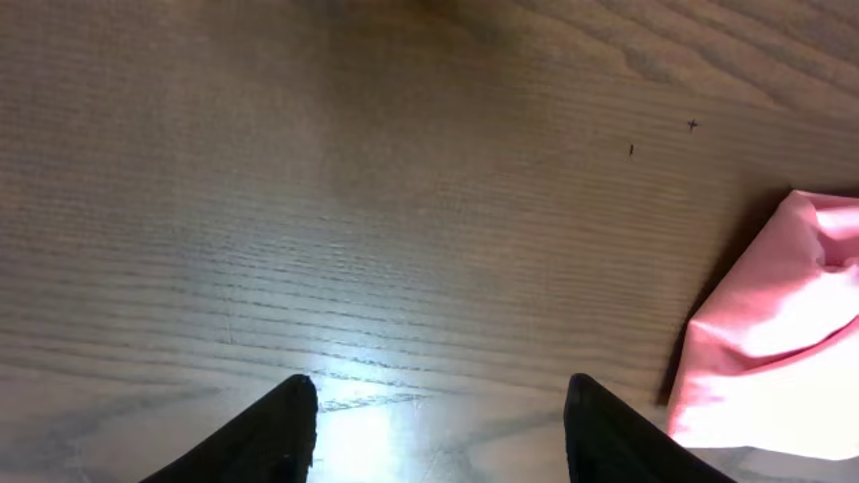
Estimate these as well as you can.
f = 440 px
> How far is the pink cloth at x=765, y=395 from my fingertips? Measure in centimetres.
Around 25.8 centimetres to the pink cloth at x=765, y=395.
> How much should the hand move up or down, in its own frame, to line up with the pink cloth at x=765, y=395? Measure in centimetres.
Go 12.0 centimetres down.
